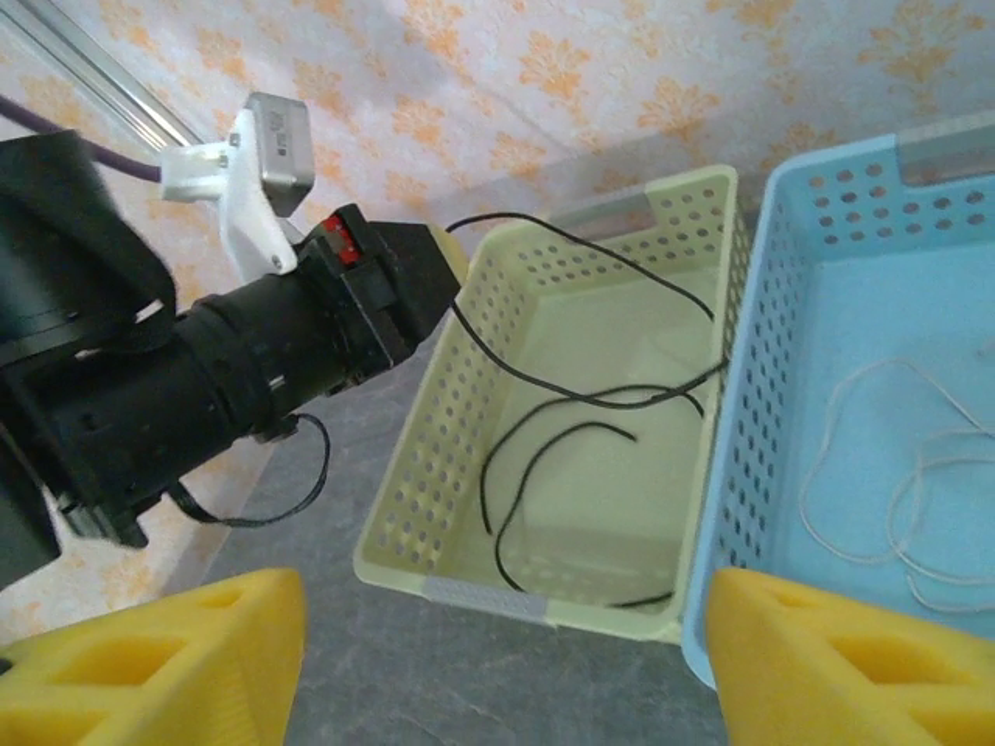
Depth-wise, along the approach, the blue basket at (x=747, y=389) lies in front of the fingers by 202 mm.
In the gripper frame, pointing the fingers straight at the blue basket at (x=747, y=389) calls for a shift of 122 mm to the right and 71 mm down.
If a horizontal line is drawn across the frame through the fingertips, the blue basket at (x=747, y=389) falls above it.
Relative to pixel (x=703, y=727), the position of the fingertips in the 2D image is higher.
